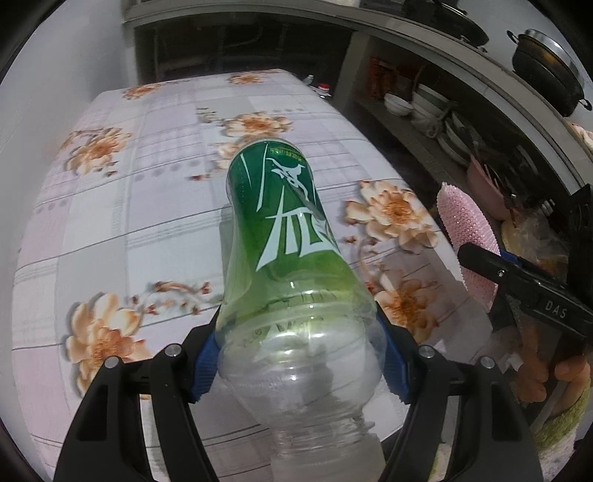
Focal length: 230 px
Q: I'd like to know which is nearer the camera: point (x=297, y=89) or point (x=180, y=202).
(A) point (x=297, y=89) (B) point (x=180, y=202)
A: B
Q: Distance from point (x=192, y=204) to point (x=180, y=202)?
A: 1.5 cm
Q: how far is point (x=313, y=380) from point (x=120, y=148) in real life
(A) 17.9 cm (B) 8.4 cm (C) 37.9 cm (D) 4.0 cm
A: C
